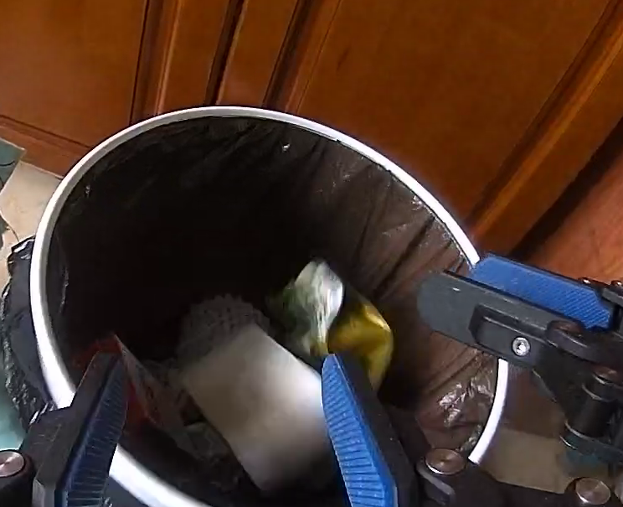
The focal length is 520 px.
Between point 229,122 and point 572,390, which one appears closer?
point 572,390

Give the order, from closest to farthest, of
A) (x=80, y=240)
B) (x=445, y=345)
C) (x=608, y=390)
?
1. (x=608, y=390)
2. (x=80, y=240)
3. (x=445, y=345)

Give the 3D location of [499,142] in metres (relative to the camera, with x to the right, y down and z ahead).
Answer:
(0.234, -0.131, 0.602)

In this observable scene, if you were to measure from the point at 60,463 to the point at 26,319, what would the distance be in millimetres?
112

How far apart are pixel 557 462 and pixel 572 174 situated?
0.512 m

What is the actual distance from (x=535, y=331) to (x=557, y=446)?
2.791 ft

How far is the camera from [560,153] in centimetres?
59.5

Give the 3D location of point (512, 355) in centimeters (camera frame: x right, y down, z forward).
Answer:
(6.1, 3.0, 14.6)

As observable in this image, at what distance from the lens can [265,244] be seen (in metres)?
0.310

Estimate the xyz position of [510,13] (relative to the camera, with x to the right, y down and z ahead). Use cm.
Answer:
(21.7, -24.2, 47.5)

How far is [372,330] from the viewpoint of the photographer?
0.270 metres

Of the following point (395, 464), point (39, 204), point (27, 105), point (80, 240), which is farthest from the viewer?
point (39, 204)

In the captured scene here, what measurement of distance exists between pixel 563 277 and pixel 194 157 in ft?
0.581

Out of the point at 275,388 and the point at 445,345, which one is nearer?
the point at 275,388

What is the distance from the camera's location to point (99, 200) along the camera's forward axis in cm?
20.2

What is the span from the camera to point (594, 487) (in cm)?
7.5

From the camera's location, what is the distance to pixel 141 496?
0.136m

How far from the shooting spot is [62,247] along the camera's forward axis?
0.563 feet

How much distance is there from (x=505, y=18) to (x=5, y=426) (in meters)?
0.545

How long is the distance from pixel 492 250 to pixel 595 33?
0.358 m

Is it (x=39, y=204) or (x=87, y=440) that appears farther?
(x=39, y=204)

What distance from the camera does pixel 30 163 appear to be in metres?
0.739

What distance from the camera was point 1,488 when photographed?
64 millimetres
